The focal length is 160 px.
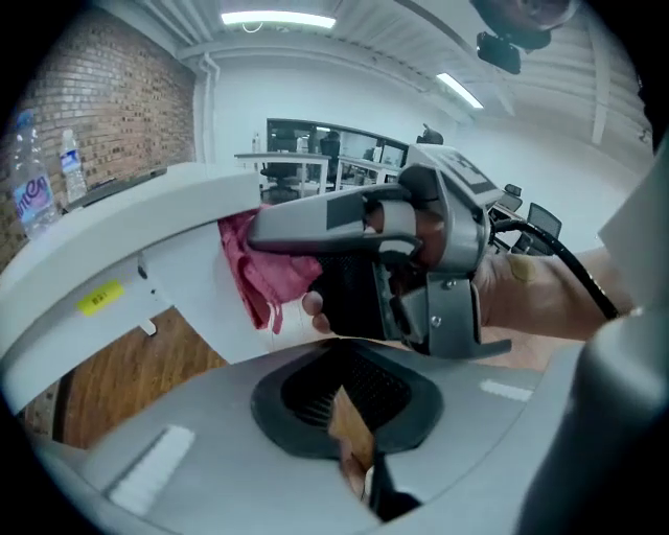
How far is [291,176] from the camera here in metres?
2.507

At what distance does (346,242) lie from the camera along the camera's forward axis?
10.2cm

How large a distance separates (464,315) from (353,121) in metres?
3.795

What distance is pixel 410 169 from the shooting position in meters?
0.099

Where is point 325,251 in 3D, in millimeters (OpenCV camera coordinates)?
(-8, -8, 109)

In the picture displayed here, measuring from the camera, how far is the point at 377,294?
4.79 inches

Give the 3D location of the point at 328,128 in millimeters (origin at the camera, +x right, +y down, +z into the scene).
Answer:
(-179, -2661, 2563)

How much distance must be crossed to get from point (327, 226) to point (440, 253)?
0.241 feet

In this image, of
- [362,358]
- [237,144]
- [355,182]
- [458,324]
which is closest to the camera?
[362,358]

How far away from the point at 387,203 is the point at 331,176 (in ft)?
9.718

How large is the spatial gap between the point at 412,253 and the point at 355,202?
2.07 inches

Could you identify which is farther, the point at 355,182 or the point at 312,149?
the point at 355,182

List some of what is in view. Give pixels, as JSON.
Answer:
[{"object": "cloth", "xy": [254, 268]}, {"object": "leg", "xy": [199, 315]}]

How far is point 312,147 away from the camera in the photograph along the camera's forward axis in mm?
2736

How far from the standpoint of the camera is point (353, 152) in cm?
303.7

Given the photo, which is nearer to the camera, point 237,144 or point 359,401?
point 359,401

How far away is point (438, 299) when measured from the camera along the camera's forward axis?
9.2cm

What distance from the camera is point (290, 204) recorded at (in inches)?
4.10
